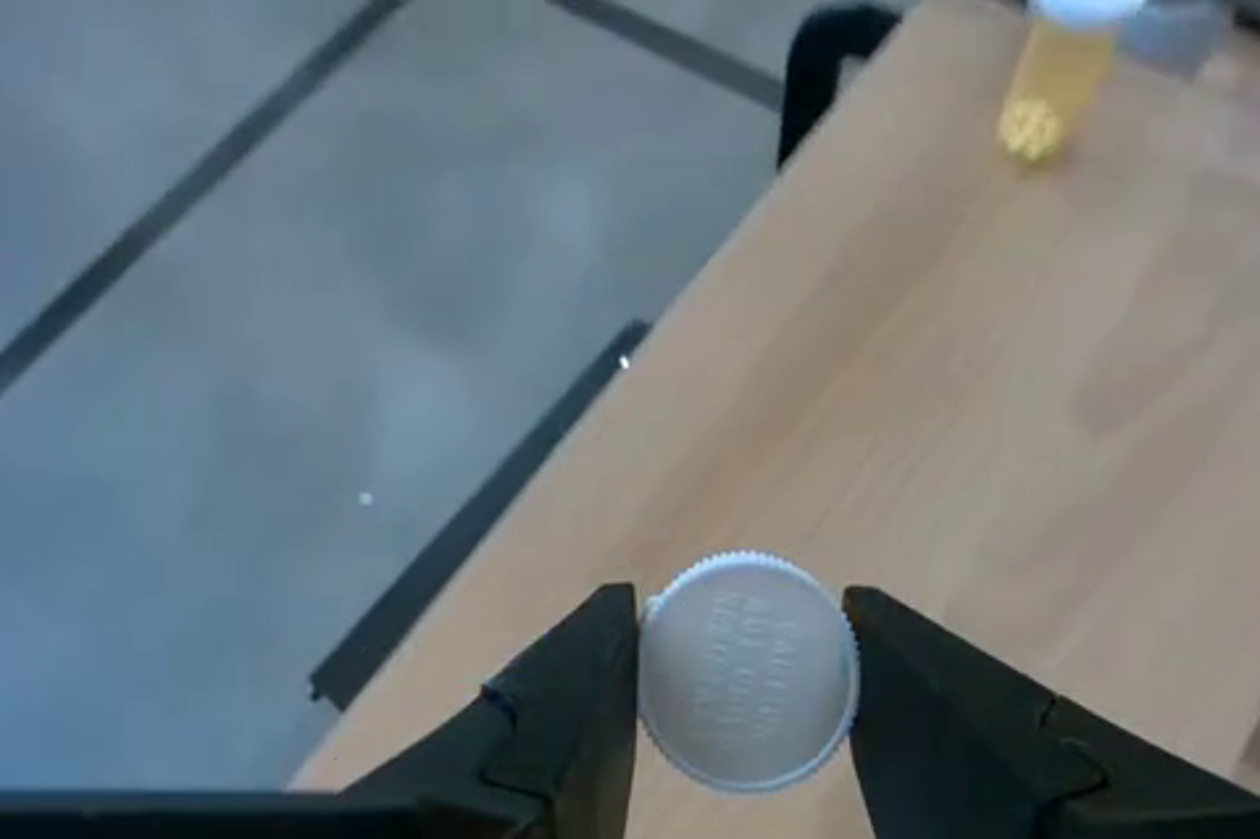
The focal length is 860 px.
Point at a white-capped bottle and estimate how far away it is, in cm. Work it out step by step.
Pixel: (745, 669)
Edges: (748, 553), (748, 792)
Size in pixels = 792 - 553 = 239 px
True size: about 2.7 cm
Depth = focal length * true size / size in pixels = 860 * 2.7 / 239 = 9.7 cm
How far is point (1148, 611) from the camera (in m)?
0.227
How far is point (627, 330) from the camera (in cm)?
145.1
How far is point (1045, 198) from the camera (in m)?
0.278
